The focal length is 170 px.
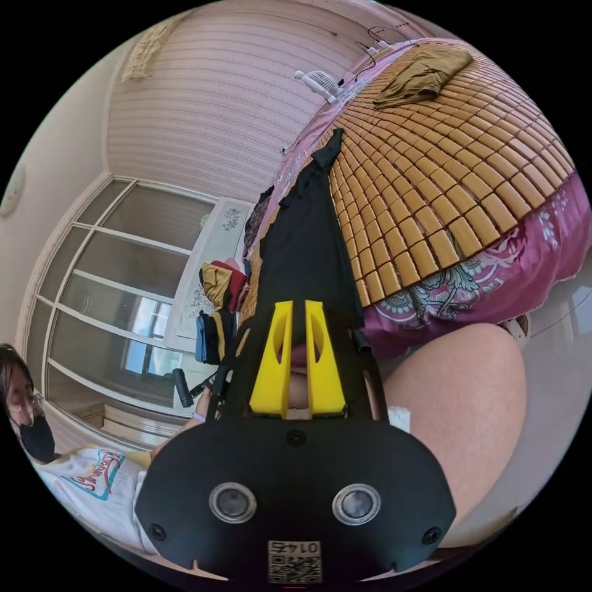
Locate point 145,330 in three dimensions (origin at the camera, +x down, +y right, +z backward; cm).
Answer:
(26.8, -142.3, -125.8)

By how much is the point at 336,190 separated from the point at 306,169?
0.356m

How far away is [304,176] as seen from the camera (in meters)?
0.588

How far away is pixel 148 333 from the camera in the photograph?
49.78 inches

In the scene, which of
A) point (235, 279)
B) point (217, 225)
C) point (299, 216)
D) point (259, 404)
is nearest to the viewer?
point (259, 404)

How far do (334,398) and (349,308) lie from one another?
19.6 centimetres

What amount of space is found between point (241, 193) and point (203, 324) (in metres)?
1.942

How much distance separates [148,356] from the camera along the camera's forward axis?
1.224 meters

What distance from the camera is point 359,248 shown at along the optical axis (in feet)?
0.815

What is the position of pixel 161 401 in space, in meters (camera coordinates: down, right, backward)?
(0.902, -1.219, -1.120)

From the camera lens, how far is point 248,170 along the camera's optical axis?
67.78 inches

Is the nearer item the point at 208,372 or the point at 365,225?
the point at 365,225

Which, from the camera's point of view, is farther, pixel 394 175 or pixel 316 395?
pixel 394 175

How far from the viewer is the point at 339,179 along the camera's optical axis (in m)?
0.351

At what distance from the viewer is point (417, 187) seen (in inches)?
6.42

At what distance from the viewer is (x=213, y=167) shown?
63.80 inches

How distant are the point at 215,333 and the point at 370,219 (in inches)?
38.94

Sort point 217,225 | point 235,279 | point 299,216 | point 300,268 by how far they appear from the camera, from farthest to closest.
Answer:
point 217,225
point 235,279
point 299,216
point 300,268

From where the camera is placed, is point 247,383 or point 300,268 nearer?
point 247,383

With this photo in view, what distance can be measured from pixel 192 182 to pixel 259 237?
1.687 meters

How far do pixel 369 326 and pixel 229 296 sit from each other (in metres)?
0.974

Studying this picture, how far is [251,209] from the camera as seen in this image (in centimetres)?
205.3

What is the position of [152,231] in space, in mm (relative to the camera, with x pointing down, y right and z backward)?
(-834, -1713, -1528)
